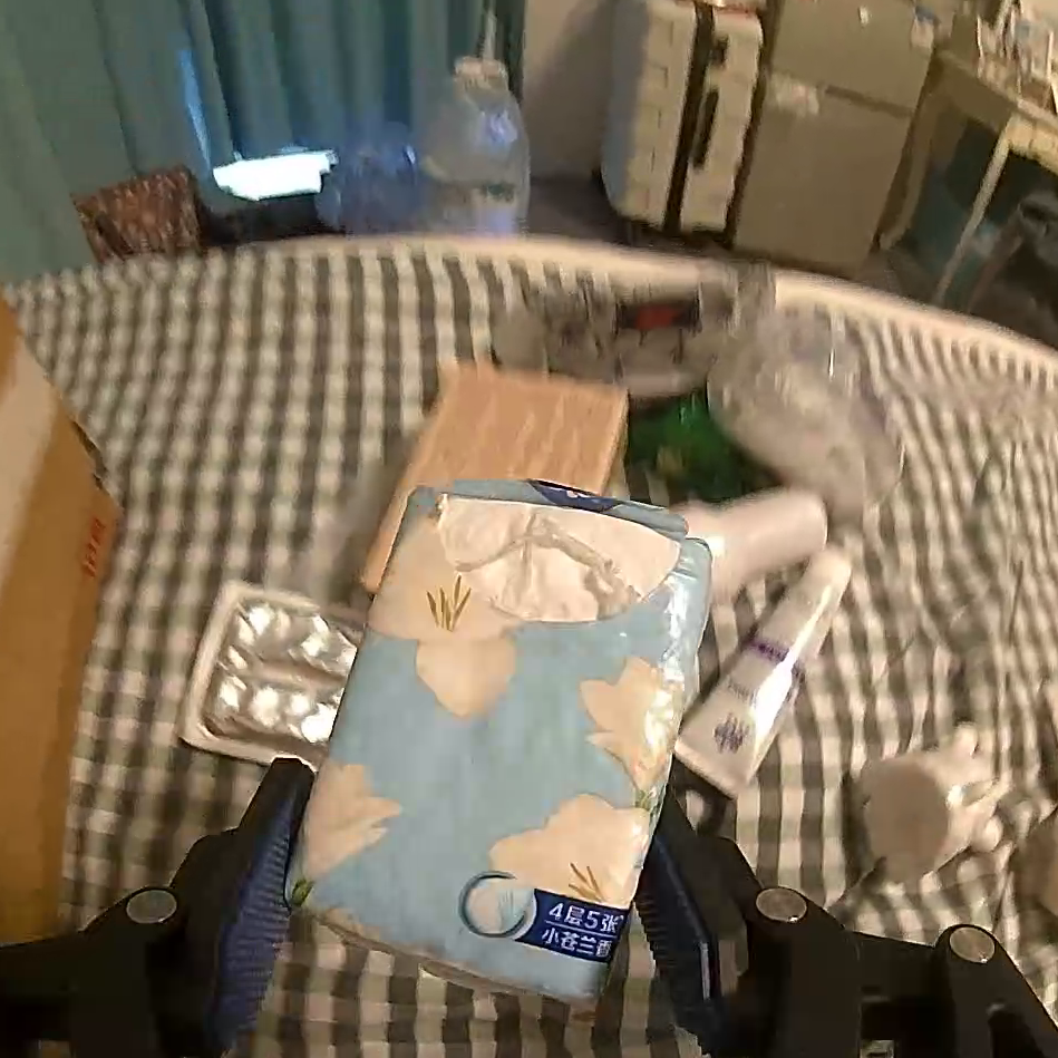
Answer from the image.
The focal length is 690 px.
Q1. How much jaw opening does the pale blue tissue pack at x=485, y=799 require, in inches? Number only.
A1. 1.9

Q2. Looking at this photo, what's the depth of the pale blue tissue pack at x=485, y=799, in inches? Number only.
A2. 3.5

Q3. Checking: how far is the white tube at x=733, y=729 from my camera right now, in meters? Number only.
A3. 0.260

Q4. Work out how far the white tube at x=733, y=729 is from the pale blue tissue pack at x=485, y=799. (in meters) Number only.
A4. 0.202

